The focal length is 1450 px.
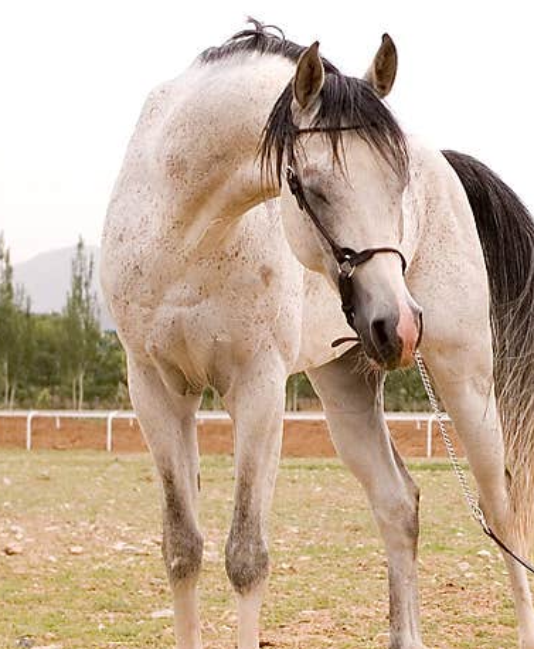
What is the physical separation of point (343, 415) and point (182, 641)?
1.35m

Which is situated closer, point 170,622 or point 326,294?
point 326,294

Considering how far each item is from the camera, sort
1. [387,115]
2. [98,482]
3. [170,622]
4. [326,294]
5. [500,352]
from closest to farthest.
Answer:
1. [387,115]
2. [326,294]
3. [500,352]
4. [170,622]
5. [98,482]

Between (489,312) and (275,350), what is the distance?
1.47m

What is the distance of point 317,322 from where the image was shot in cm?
593

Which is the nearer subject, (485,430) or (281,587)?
(485,430)

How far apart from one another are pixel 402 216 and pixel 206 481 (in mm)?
14478

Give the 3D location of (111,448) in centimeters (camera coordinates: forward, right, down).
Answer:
(2594, -274, 218)

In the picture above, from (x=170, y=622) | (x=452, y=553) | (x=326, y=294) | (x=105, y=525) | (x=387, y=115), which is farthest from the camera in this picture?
(x=105, y=525)

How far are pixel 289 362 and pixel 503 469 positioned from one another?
1.50 meters

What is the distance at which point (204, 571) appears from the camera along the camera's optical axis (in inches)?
423

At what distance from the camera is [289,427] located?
27.5 meters

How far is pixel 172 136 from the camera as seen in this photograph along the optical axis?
5.53m

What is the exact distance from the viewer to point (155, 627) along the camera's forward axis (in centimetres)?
853

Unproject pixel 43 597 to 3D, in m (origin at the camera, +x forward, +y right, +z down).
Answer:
(9.64, -1.45, 1.77)

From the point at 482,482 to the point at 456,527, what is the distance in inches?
264

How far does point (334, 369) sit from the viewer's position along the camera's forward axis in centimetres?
677

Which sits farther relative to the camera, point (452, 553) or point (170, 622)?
point (452, 553)

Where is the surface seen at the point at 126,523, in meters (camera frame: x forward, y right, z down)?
(14.00, -1.33, 1.89)

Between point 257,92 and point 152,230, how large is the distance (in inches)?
27.1

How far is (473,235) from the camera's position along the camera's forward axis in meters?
6.58

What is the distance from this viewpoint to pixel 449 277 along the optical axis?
20.9 feet

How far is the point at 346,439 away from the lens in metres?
6.77
